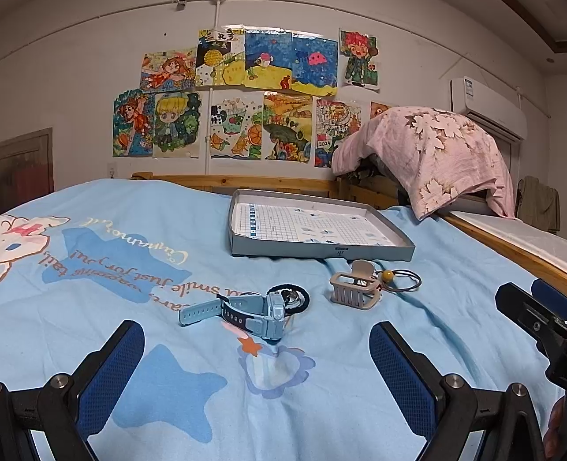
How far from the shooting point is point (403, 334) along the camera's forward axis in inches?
10.39

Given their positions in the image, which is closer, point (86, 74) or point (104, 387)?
point (104, 387)

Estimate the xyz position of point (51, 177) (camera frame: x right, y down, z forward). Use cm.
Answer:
(-139.3, -35.7, 118.6)

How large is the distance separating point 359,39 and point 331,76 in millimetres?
328

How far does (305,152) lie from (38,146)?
164.2 centimetres

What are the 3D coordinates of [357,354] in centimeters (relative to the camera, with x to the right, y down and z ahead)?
(6.8, 10.8, 21.8)

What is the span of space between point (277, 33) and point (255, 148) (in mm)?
670

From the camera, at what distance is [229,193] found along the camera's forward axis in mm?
1347

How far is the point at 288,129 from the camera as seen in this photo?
1.34m

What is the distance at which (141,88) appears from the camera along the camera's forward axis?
3.793ft

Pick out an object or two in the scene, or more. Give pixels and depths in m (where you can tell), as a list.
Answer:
- light blue plastic wristwatch (248,314): 0.251 m
- light blue bedsheet (40,336): 0.143 m
- shallow rectangular grey tray (321,251): 0.448 m
- black fabric hair tie (304,295)

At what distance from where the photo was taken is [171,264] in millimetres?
363

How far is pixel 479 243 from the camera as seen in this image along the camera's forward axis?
48.4 centimetres

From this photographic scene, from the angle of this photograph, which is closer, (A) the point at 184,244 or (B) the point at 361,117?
(A) the point at 184,244

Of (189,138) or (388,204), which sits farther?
(189,138)

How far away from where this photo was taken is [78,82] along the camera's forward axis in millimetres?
1062

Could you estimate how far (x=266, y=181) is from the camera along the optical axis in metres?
1.36

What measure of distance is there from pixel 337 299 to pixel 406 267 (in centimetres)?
18.0
